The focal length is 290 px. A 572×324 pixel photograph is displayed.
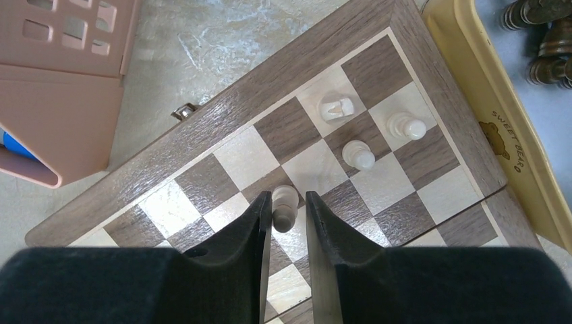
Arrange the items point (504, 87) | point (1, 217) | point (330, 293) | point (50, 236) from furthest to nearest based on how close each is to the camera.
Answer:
point (1, 217)
point (50, 236)
point (504, 87)
point (330, 293)

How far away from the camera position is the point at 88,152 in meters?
0.181

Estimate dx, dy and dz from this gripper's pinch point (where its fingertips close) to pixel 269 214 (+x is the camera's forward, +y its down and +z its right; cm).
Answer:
(-2.0, 0.6, -0.8)

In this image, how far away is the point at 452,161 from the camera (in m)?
0.177

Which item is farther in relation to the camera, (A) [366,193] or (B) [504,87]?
(A) [366,193]

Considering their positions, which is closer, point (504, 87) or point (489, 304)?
point (489, 304)

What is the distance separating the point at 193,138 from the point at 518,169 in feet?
0.635

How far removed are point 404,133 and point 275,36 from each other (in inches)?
4.00

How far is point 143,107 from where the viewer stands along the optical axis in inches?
7.80

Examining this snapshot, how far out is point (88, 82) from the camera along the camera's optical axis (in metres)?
0.160

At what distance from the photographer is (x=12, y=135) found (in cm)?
12.6

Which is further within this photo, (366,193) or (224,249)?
(366,193)

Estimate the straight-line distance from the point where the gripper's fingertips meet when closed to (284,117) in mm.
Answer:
51

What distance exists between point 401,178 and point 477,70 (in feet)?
0.232

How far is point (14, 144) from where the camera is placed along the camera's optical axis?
6.87 inches

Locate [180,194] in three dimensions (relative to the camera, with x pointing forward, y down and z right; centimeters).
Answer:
(18.6, 1.7, -7.0)

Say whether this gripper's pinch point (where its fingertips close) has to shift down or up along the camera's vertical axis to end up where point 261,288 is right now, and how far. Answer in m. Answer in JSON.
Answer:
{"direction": "down", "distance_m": 0.026}

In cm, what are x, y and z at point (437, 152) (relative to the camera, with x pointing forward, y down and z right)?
(17.6, -0.9, 8.8)

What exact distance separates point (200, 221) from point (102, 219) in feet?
0.213

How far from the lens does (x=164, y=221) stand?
0.190 metres

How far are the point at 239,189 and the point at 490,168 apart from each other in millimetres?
155

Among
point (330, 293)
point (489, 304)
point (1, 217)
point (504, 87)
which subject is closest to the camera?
point (489, 304)

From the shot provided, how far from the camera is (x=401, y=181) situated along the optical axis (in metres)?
0.181

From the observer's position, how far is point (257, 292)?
0.291ft

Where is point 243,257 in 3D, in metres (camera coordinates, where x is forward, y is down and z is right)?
(0.070, 0.022, -0.011)

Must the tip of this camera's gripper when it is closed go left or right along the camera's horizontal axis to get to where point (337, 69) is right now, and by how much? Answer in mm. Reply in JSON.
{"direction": "right", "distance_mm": 28}
